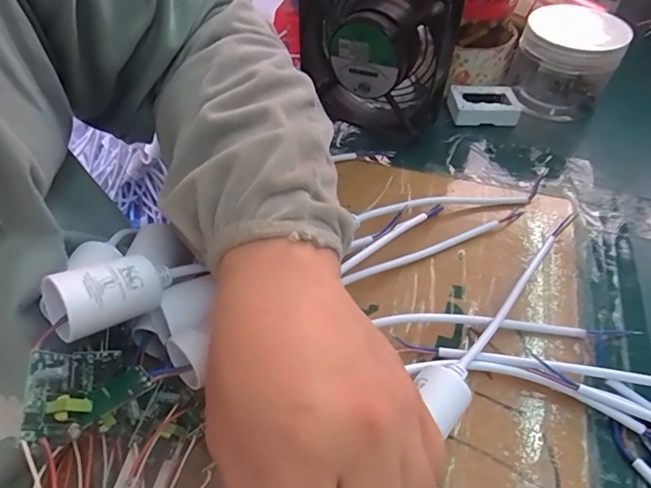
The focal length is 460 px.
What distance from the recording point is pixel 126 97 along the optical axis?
282mm

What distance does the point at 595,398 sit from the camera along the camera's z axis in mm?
240

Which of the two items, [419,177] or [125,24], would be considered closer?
[125,24]

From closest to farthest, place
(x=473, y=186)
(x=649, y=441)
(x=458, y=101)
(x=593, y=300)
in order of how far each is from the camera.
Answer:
(x=649, y=441) → (x=593, y=300) → (x=473, y=186) → (x=458, y=101)

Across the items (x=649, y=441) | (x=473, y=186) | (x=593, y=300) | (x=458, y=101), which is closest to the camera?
(x=649, y=441)

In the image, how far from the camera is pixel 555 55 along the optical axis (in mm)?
389

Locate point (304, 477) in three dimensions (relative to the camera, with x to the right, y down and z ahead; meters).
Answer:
(-0.007, 0.073, 0.143)

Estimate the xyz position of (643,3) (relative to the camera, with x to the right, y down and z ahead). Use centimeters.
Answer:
(40.4, -30.6, 60.3)

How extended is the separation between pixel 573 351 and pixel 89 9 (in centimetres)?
32.2

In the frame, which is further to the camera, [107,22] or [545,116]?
[545,116]

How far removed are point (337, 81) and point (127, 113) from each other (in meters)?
0.182

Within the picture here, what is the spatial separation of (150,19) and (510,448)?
29.6 centimetres

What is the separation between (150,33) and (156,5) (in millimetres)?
16

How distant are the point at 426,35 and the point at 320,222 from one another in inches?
9.98

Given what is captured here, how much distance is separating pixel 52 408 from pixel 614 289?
31.5 cm

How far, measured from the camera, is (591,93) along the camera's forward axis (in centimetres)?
42.9

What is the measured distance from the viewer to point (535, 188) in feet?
1.175

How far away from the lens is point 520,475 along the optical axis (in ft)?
0.733

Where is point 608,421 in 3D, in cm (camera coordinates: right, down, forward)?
(15.0, 9.4, 24.7)

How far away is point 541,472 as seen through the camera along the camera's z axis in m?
0.224

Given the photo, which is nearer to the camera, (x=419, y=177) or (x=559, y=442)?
(x=559, y=442)

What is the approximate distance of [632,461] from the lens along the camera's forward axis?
22.8 centimetres

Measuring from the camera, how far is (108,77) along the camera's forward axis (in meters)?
0.270
